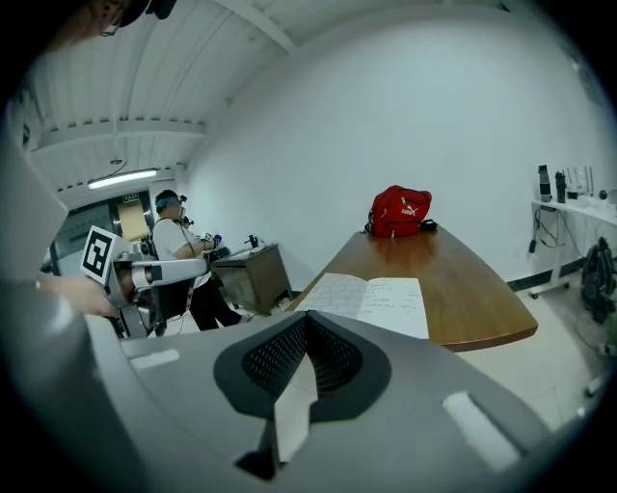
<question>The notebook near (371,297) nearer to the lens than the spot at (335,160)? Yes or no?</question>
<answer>yes</answer>
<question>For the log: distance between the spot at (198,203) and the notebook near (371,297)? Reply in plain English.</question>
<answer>Roughly 129.1 in.</answer>
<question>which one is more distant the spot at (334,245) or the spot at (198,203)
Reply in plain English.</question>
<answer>The spot at (198,203) is further away.</answer>
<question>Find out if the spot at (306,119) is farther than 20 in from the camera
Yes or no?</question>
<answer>yes</answer>
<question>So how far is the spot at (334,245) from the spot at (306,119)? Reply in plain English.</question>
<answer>approx 45.1 in</answer>
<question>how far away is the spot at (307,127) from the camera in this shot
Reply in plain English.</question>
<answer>Maybe 41.9 in.</answer>
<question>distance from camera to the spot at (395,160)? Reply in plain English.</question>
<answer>Depth: 33.5 in.</answer>
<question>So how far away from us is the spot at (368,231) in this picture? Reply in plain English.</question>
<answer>The spot at (368,231) sits about 41.1 in away.</answer>
